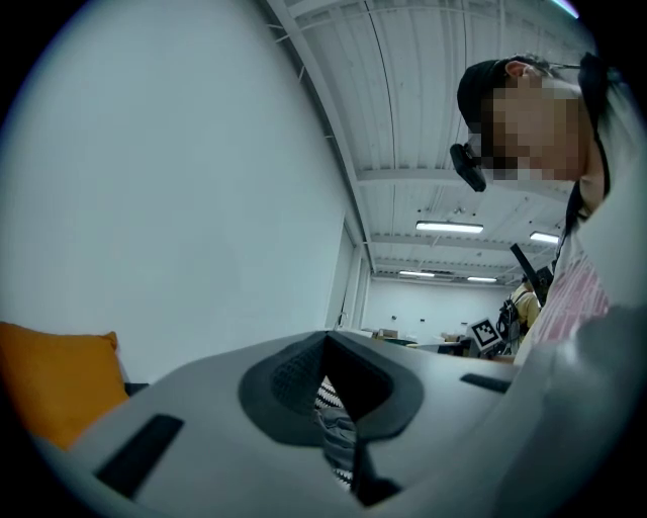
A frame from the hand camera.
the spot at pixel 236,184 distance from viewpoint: 562 mm.
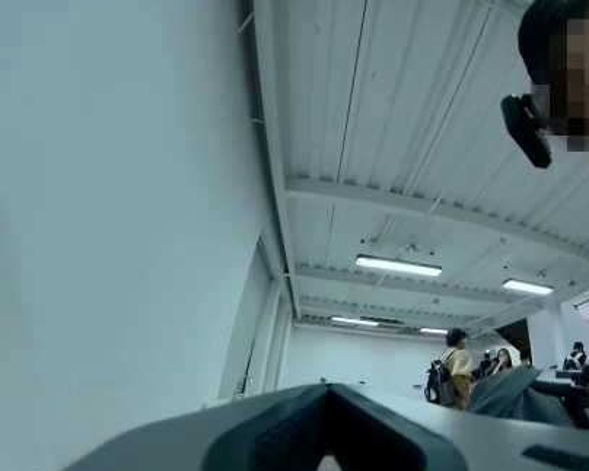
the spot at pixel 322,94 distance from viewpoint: 1437 mm.
